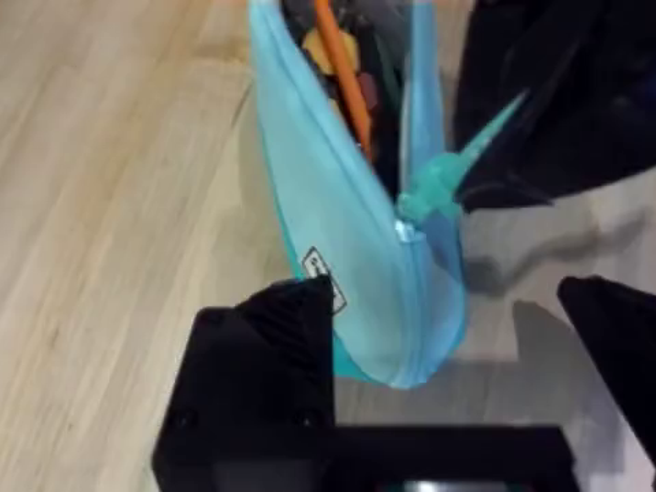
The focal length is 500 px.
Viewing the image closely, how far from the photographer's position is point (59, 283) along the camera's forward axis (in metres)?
0.293

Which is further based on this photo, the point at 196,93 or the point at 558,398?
the point at 196,93

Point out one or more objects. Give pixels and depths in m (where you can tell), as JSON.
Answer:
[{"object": "small white label", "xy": [321, 267]}, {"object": "bag", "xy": [360, 274], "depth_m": 0.215}]

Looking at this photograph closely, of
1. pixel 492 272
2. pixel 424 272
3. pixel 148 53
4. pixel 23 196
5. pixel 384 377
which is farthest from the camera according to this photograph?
pixel 148 53

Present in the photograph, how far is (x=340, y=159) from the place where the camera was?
0.203m

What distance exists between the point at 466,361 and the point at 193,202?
0.601ft

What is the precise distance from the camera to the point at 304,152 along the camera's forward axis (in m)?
0.221

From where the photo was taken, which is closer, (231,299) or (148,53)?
(231,299)

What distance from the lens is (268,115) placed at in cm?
24.0

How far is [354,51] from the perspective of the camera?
29.4 centimetres

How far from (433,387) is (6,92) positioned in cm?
33.7

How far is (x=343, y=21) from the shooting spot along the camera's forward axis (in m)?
0.304

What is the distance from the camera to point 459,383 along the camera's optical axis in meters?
0.259

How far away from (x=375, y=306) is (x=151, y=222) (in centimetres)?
16.0

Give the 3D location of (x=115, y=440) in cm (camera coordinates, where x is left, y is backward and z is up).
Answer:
(11.2, -26.2, -10.2)

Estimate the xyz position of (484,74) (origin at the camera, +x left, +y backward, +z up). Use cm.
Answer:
(-4.4, -14.1, 4.9)

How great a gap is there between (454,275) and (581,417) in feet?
0.348

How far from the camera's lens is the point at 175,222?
0.987ft
